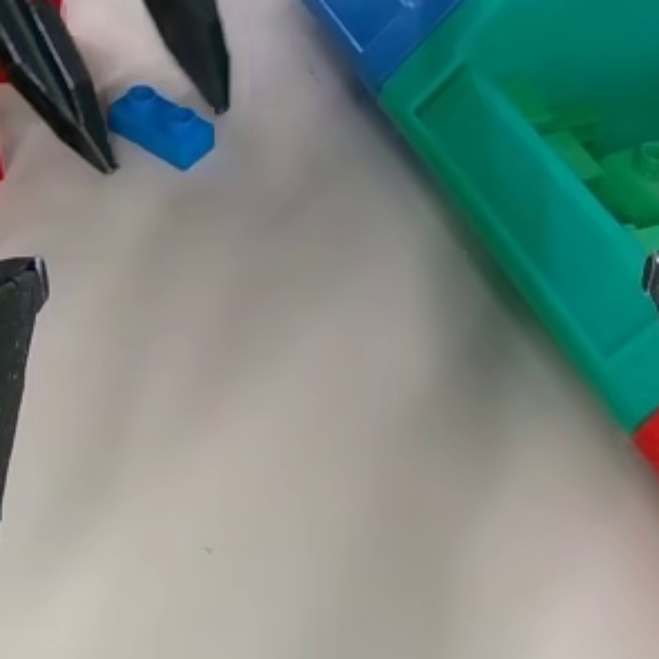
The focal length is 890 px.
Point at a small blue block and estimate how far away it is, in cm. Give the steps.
Location: (146, 119)
Endpoints: (117, 101), (206, 152)
Size in pixels = √((206 - 117)² + (152 - 101)²) = 103 px
True size ≈ 3.2 cm
Depth = focal length · true size / size in pixels = 890 · 3.2 / 103 = 27.7 cm
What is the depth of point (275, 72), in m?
0.306
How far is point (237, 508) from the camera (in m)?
0.193
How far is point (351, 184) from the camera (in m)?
0.270
